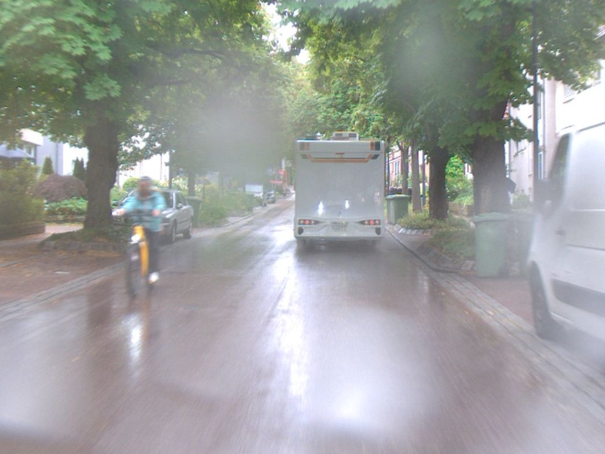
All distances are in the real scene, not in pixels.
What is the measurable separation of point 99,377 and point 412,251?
15573mm

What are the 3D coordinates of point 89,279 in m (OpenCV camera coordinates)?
(-3.56, 0.83, 16.21)

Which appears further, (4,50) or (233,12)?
(233,12)

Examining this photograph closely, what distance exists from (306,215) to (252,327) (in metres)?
12.4

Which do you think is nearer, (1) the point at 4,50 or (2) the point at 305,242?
(1) the point at 4,50

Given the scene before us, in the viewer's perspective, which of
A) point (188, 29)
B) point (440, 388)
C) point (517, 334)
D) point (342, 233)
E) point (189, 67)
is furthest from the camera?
point (189, 67)

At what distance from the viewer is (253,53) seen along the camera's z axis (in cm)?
2604

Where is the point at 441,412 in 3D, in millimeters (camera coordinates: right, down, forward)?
(951, 1205, 6502)

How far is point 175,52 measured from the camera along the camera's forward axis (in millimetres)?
25685

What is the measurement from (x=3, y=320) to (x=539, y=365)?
6.62 meters

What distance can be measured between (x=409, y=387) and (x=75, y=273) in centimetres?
1108

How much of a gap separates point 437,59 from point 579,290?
12819mm

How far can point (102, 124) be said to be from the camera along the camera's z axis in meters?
22.8

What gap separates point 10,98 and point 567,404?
713 inches

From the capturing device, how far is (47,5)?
56.9 ft

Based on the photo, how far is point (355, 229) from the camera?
22.9 meters

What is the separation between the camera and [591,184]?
26.5 feet

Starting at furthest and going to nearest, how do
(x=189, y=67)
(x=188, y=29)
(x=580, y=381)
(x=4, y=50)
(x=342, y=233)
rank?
(x=189, y=67) → (x=188, y=29) → (x=342, y=233) → (x=4, y=50) → (x=580, y=381)

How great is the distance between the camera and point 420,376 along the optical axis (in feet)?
25.8

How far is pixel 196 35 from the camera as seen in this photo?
28293 mm

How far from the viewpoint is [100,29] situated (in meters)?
21.6

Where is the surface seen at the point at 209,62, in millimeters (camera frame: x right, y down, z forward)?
(-2825, -4779, 28879)

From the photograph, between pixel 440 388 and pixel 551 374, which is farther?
pixel 551 374
